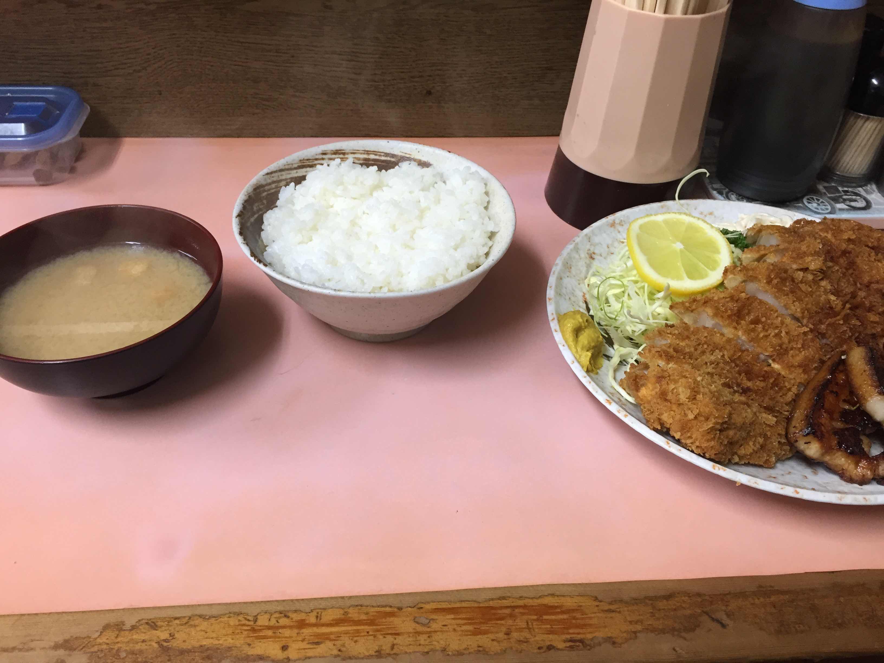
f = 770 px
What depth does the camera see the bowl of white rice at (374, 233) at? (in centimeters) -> 40.2
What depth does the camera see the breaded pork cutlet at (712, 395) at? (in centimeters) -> 34.7
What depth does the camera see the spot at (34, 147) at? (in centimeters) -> 47.6
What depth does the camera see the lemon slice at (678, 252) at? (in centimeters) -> 43.0
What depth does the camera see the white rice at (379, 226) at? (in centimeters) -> 40.1
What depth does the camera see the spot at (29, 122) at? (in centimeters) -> 48.4
